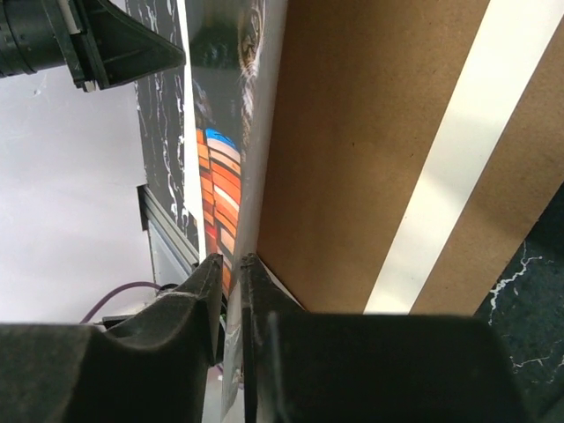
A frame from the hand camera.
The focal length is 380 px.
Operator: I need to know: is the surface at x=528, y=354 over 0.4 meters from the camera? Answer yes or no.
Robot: No
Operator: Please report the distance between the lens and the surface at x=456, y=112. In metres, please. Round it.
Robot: 0.17 meters
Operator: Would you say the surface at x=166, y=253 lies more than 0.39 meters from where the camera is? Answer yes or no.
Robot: Yes
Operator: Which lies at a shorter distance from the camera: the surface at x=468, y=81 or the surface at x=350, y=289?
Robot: The surface at x=468, y=81
